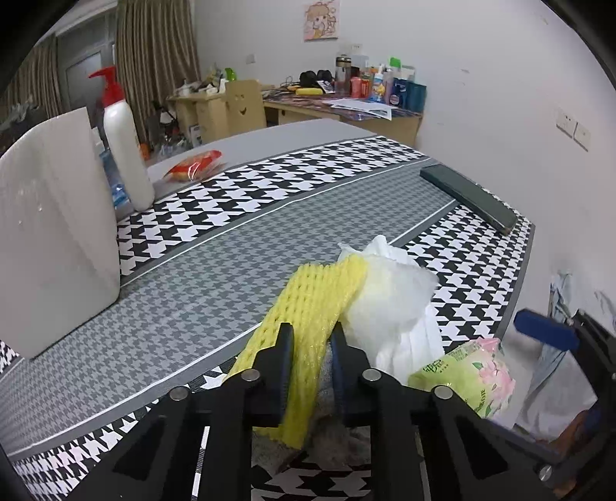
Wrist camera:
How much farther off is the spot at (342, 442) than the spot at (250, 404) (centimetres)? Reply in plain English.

Relative to the camera, the spot at (342, 442) is deeper than the spot at (250, 404) by 3.1 centimetres.

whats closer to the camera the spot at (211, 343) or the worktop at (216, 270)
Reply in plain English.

Looking at the spot at (211, 343) and the worktop at (216, 270), what sits nearer the lens is the spot at (211, 343).

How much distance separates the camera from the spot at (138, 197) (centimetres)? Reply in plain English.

From where the picture was taken, the spot at (138, 197) is about 22.6 centimetres away.

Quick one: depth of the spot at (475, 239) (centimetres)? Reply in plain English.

The distance between the lens and the spot at (475, 239) is 22.0 centimetres.

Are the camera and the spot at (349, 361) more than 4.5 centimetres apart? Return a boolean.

True

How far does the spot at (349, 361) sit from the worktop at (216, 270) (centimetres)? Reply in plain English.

Measured in 3D, the distance from the worktop at (216, 270) to the spot at (349, 361) is 13.5 centimetres.

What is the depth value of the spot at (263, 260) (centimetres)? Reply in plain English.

The camera depth at the spot at (263, 260) is 19.0 centimetres.

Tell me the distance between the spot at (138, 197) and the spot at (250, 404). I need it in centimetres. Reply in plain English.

distance from the spot at (138, 197) to the spot at (250, 404) is roughly 28.2 centimetres

